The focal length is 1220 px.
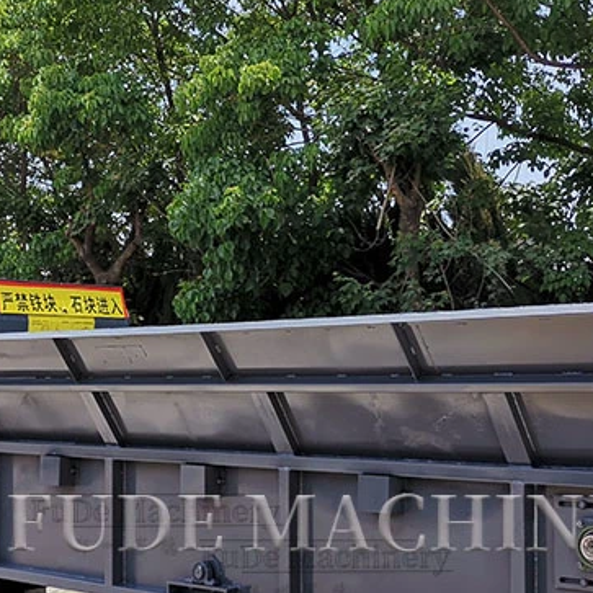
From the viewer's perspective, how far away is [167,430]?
5100 millimetres

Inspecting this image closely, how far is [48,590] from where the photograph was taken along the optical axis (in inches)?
308

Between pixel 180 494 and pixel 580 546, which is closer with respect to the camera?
pixel 580 546

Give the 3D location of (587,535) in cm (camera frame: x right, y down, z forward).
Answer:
(91, 75, 390)

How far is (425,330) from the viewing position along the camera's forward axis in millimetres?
4069

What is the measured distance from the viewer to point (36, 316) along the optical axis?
629 cm

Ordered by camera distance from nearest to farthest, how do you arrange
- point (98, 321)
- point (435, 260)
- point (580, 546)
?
1. point (580, 546)
2. point (98, 321)
3. point (435, 260)

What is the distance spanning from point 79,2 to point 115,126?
1.28 m

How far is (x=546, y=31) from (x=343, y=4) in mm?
1941

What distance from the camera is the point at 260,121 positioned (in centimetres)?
1042

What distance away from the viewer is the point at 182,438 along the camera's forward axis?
507 centimetres

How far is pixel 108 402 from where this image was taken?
5232mm

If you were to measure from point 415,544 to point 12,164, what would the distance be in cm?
1094

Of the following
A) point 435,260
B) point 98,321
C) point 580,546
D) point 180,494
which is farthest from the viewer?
point 435,260

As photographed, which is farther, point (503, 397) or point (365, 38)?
point (365, 38)

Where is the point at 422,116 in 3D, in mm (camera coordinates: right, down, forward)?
(959, -1380, 9610)

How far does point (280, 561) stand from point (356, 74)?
21.0 ft

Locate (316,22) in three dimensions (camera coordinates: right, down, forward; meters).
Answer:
(0.16, -2.34, 10.60)

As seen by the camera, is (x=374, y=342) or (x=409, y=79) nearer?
(x=374, y=342)

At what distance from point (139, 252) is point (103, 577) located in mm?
8282

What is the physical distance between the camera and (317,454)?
4.63 m

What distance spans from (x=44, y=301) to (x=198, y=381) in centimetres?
179

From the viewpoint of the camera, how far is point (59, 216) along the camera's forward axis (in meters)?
13.8
